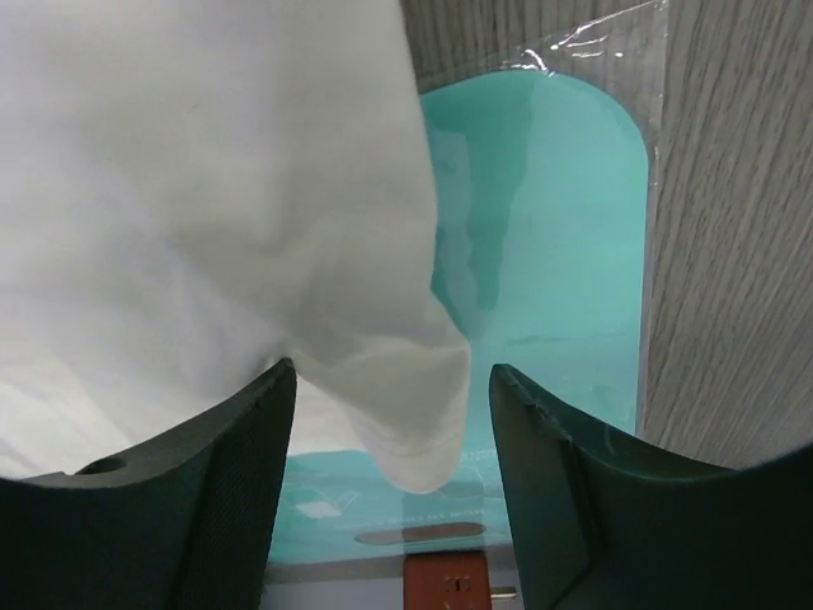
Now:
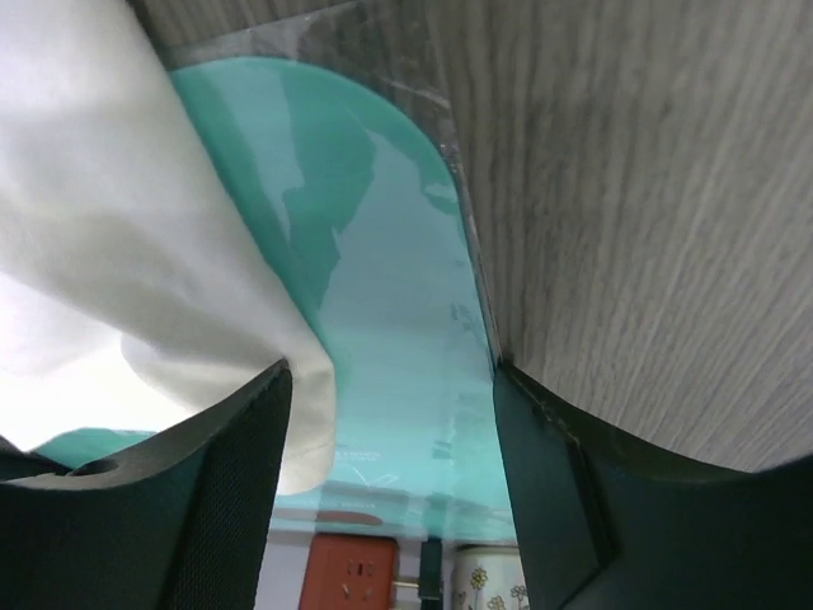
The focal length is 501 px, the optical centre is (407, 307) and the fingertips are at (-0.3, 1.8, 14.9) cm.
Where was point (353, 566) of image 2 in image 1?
[451, 583]
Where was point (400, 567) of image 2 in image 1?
[491, 580]
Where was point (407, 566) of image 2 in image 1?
[499, 578]
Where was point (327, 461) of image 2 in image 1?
[451, 460]
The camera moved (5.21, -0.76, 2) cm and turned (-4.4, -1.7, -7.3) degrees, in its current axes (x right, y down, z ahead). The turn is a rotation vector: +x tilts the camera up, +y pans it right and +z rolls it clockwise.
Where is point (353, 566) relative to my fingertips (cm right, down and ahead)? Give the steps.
In image 1: (451, 583)
Lens distortion: small
With the camera's turn undone = (451, 583) rotated by (4.4, 1.7, 7.3) degrees = (432, 539)
Shift in x = 432 - 353 = 79 px
Pixels from centre = 432 - 407 = 25 px
Depth = (focal length * move right - pixels from centre * move ahead) / shift = (501 * 5.21 - 25 * 2) / 79 = (2610.21 - 50) / 79 = 2560.21 / 79 = 32.4 cm
Right of the camera ~ -3.5 cm
Down from the camera ~ 16.9 cm
From the fingertips = (right, down, depth) - fingertips = (-3.5, 16.9, 32.4) - (-0.3, 1.8, 14.9) = (-3.2, 15.1, 17.5) cm
If I closed now, would that point be between the fingertips? no
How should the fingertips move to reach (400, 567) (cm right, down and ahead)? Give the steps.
In image 1: (491, 580)
Lens distortion: small
With the camera's turn undone = (491, 580) rotated by (4.4, 1.7, 7.3) degrees = (471, 542)
Shift in x = 471 - 400 = 71 px
Pixels from centre = 471 - 407 = 64 px
Depth = (focal length * move right - pixels from centre * move ahead) / shift = (501 * 5.21 - 64 * 2) / 71 = (2610.21 - 128) / 71 = 2482.21 / 71 = 35.0 cm
Right of the camera ~ -0.5 cm
Down from the camera ~ 18.4 cm
From the fingertips = (right, down, depth) - fingertips = (-0.5, 18.4, 35.0) - (-0.3, 1.8, 14.9) = (-0.2, 16.6, 20.1) cm
If I closed now, would that point be between the fingertips? no
